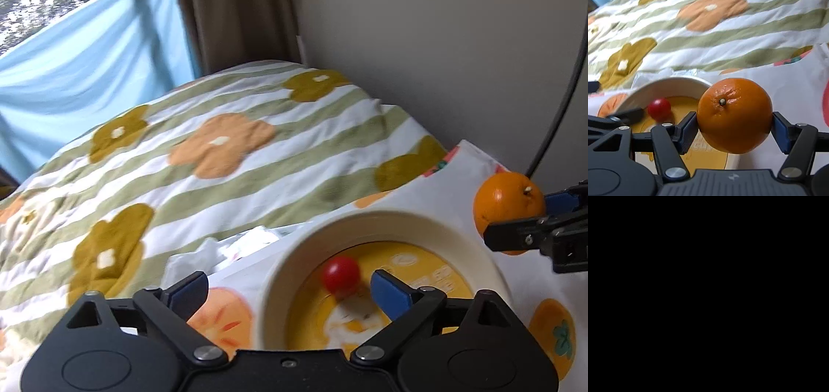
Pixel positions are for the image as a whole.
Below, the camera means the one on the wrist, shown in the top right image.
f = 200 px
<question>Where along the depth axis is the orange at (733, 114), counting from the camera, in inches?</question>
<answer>4.6 in.</answer>
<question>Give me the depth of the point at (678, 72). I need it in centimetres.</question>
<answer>Roughly 57.5 cm from the viewpoint.</answer>
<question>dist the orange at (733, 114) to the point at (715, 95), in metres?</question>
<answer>About 0.019 m apart.</answer>
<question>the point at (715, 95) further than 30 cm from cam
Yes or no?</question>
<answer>No.</answer>
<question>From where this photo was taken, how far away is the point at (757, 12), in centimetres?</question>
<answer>The point at (757, 12) sits about 63.6 cm away.</answer>
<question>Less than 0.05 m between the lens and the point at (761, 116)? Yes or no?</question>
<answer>No.</answer>
